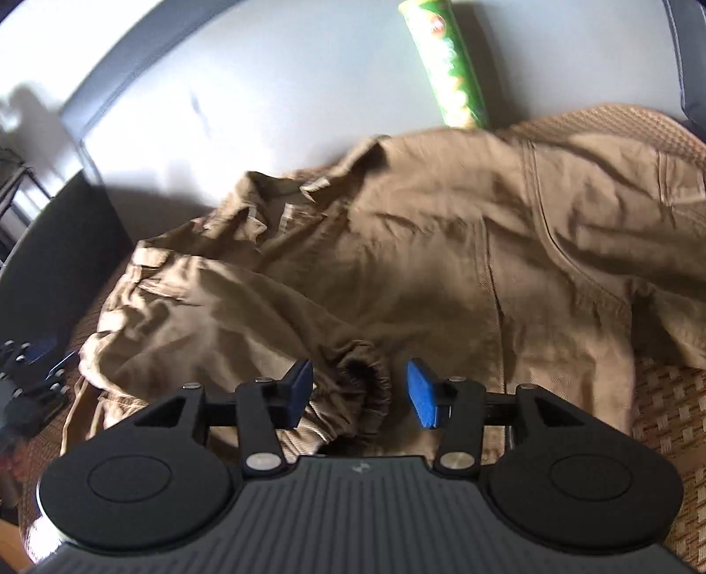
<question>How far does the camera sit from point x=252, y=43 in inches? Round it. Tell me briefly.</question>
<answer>Somewhere near 15 inches.</answer>
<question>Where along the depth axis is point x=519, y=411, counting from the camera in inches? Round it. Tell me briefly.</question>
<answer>3 inches from the camera.</answer>
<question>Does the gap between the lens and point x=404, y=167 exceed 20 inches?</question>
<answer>Nope</answer>
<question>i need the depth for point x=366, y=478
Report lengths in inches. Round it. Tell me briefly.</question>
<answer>Close to 2 inches.</answer>
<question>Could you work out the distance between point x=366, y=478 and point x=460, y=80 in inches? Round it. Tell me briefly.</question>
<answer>Somewhere around 17 inches.</answer>
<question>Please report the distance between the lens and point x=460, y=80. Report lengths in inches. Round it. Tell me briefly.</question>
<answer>Somewhere near 13 inches.</answer>
